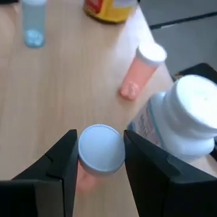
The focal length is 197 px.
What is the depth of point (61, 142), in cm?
8.7
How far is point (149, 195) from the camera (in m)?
0.07
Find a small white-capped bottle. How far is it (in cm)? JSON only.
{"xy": [100, 147], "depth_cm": 10.1}
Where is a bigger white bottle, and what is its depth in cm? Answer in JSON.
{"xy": [190, 121], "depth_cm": 12.9}
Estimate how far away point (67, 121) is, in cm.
20.9
